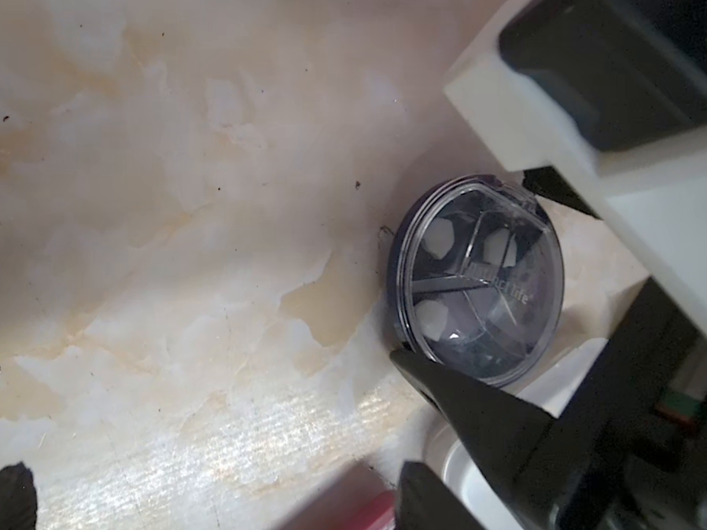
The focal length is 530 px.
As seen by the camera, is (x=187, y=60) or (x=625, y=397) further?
(x=187, y=60)

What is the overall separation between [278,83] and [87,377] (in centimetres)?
11.5

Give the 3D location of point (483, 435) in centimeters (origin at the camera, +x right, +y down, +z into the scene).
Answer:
(3.1, 4.1, 16.0)

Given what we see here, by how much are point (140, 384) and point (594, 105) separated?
14.1 cm

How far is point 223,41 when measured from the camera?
174mm

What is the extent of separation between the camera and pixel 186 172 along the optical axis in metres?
0.17

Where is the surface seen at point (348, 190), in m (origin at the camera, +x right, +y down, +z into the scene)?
(-0.003, -0.027, 0.204)

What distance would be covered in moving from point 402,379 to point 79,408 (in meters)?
0.12

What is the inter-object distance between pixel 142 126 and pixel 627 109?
127 millimetres

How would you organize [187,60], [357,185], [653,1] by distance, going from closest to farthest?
[653,1]
[187,60]
[357,185]

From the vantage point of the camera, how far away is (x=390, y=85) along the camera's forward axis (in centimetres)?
21.1

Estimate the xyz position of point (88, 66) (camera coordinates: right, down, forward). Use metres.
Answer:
(-0.084, -0.060, 0.150)

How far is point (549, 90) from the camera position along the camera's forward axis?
11.0cm

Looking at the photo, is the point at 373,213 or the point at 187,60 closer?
the point at 187,60

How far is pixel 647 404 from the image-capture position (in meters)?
0.14

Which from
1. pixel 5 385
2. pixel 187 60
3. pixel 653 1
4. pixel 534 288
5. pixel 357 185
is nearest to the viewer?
pixel 653 1

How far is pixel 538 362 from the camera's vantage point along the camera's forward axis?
23.8 cm

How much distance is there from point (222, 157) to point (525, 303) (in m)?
0.13

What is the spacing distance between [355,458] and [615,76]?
0.504 feet

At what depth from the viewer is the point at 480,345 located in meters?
0.23

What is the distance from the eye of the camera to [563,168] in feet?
0.39

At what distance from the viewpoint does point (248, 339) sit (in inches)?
7.32

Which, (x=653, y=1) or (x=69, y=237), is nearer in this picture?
(x=653, y=1)
